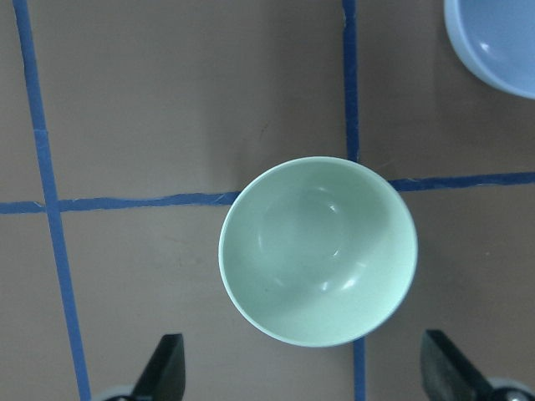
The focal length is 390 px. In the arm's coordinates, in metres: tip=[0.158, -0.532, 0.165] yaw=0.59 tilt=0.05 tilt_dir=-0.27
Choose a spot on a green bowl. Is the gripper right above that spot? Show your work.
Green bowl: at (318, 242)
Where the gripper would land: (280, 247)
Gap right in the image ~ 0.031 m
Gap up in the image ~ 0.002 m
Image right, in the arm's axes = (cos(yaw), sin(yaw)) = (cos(0.59), sin(0.59)) = (0.831, 0.556)
Image up, in the arm's axes = (-sin(yaw), cos(yaw)) = (-0.556, 0.831)
Move = gap right * image right + gap up * image up = 0.031 * (0.831, 0.556) + 0.002 * (-0.556, 0.831) = (0.025, 0.019) m
New position = tip + move = (0.158, -0.532) + (0.025, 0.019) = (0.183, -0.513) m
Length of the move = sqrt(0.025**2 + 0.019**2) = 0.031 m
Lined up (within 0.02 m)? 0.031 >= 0.02, so no
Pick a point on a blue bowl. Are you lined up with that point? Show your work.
Blue bowl: at (491, 32)
Where the gripper would land: (280, 247)
Gap right in the image ~ 0.156 m
Gap up in the image ~ 0.156 m
Image right, in the arm's axes = (cos(yaw), sin(yaw)) = (cos(0.59), sin(0.59)) = (0.831, 0.556)
Image up, in the arm's axes = (-sin(yaw), cos(yaw)) = (-0.556, 0.831)
Move = gap right * image right + gap up * image up = 0.156 * (0.831, 0.556) + 0.156 * (-0.556, 0.831) = (0.043, 0.216) m
New position = tip + move = (0.158, -0.532) + (0.043, 0.216) = (0.201, -0.316) m
Length of the move = sqrt(0.043**2 + 0.216**2) = 0.220 m
Lined up (within 0.02 m)? 0.220 >= 0.02, so no
